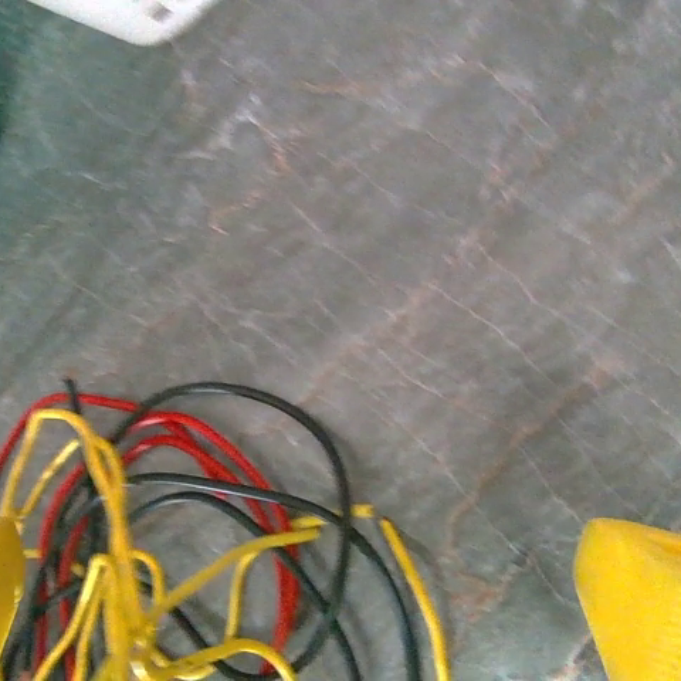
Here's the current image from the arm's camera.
vertical gripper-frame offset to the white basket @ <142, 29>, in cm? up: 8.5
Relative to where the hand is now, is the white basket @ <142, 29> left or right? left
